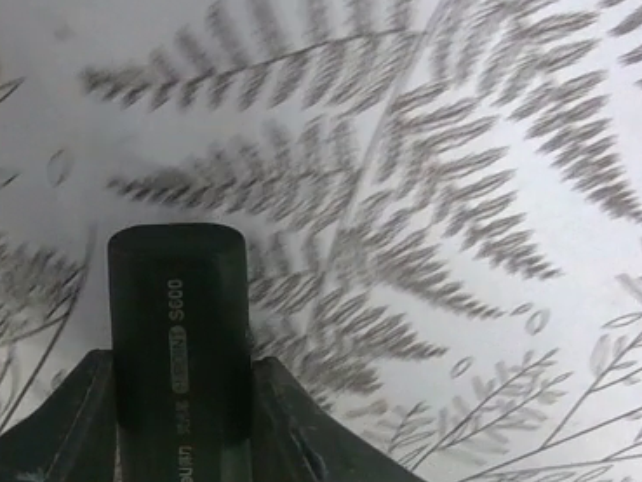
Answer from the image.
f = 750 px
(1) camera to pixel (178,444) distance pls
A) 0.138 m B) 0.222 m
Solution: A
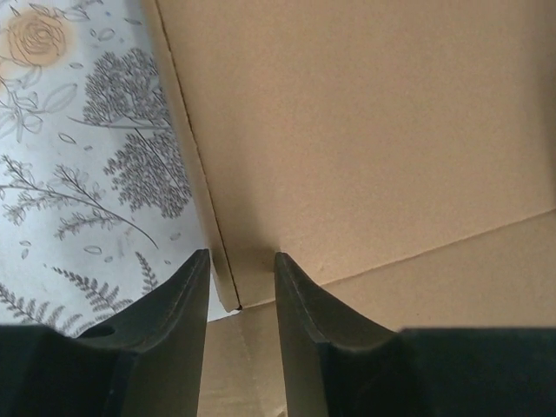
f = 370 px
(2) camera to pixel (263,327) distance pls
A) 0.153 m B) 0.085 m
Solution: A
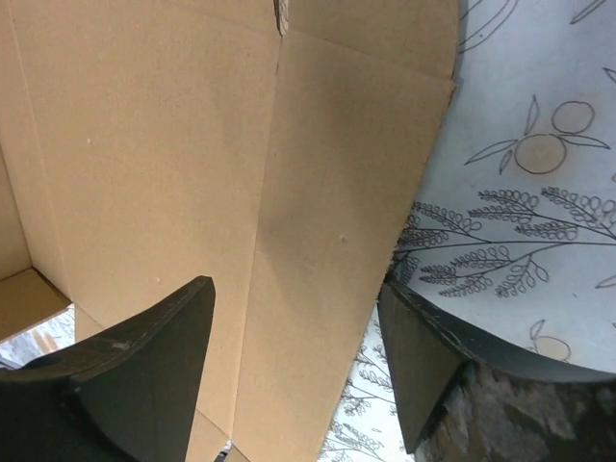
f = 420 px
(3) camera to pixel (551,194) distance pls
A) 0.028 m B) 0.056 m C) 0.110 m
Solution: C
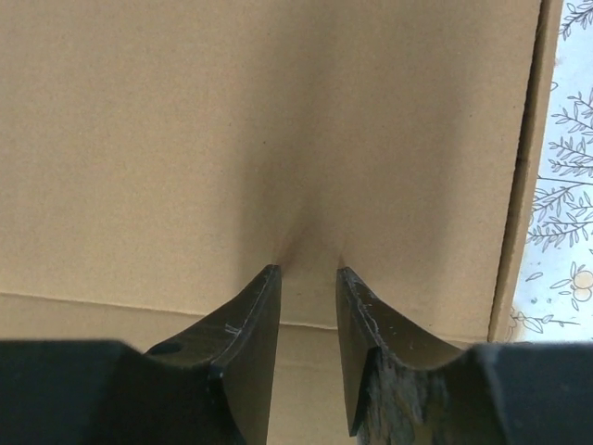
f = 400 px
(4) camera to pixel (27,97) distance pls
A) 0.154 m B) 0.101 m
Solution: A
